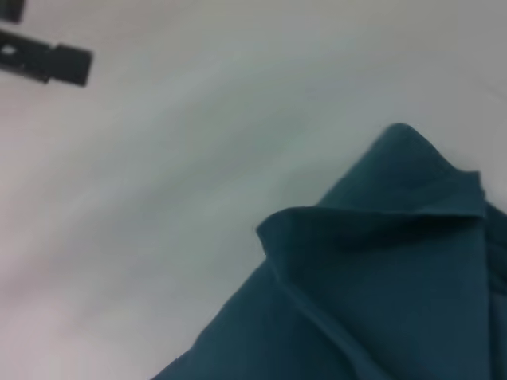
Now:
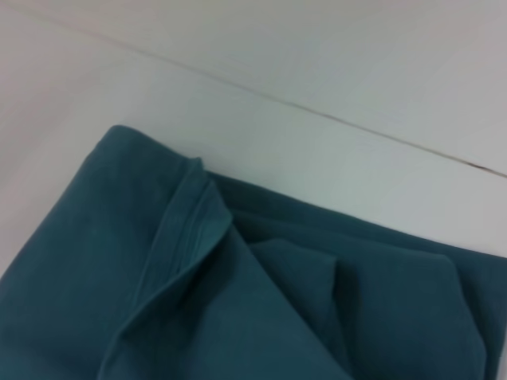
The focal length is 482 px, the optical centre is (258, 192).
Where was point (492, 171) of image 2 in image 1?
out of view
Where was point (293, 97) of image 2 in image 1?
out of view
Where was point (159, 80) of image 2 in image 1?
[445, 89]
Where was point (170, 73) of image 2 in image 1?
[458, 84]
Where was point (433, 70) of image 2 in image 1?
out of view
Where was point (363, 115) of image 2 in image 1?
out of view
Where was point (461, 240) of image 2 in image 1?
out of view
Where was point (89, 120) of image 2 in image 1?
[366, 115]
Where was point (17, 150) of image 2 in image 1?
[294, 126]
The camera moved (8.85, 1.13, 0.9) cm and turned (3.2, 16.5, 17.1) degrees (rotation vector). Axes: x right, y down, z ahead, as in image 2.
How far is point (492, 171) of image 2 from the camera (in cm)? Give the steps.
In image 1: out of view, so can't triangulate
Depth: about 32.8 cm
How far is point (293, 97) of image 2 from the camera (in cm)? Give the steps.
In image 1: out of view, so can't triangulate
Depth: about 38.0 cm
